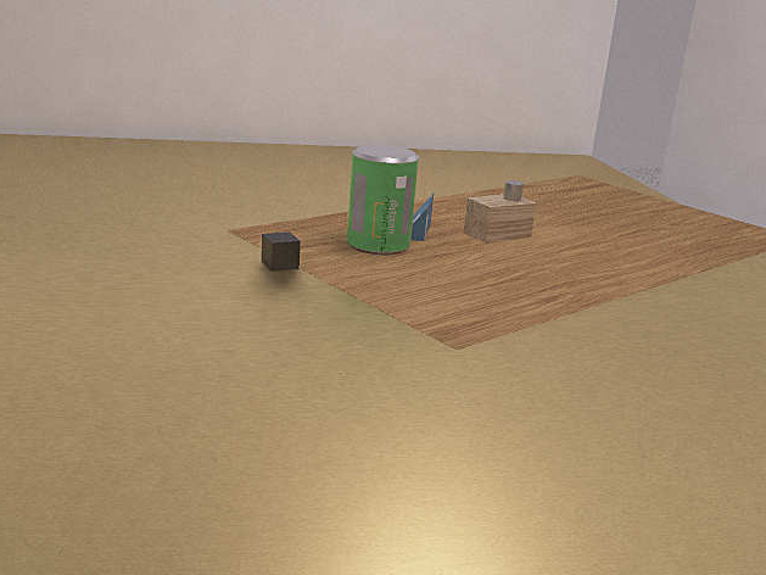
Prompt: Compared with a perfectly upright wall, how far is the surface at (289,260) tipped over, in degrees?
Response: 0

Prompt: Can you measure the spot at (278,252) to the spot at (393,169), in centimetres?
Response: 15.6

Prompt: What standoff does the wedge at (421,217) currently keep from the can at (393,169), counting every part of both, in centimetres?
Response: 0.6

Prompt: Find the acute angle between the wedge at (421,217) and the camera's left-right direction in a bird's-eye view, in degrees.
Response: 81

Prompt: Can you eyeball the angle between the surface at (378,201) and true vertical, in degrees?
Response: 0

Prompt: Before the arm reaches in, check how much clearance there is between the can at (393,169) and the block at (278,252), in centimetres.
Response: 8.2

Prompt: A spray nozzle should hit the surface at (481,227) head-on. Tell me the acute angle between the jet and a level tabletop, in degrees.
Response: 1

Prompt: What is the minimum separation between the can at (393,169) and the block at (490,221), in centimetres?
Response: 9.3

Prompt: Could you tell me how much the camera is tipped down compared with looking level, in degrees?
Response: 21

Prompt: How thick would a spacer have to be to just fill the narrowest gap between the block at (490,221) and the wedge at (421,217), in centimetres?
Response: 4.3

